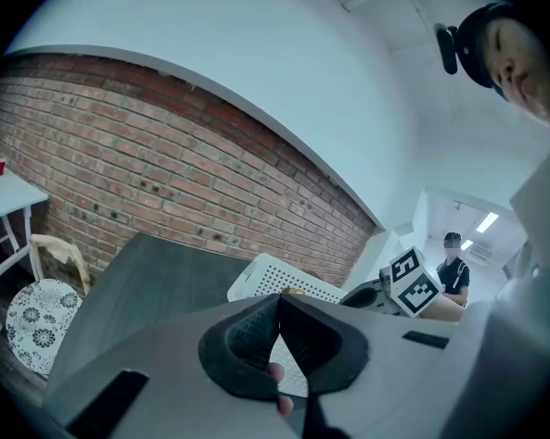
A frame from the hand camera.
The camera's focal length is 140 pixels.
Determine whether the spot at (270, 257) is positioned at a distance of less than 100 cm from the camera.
yep
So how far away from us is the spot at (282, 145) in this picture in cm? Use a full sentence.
Along the camera's viewing axis, the spot at (282, 145) is 68.8 cm out.
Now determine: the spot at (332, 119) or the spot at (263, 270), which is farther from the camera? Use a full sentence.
In this photo, of the spot at (332, 119) and the spot at (263, 270), the more distant one is the spot at (332, 119).
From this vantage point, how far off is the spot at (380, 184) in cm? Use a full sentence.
In camera coordinates, the spot at (380, 184) has a depth of 97.3 cm.
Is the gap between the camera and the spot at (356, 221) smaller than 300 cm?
yep
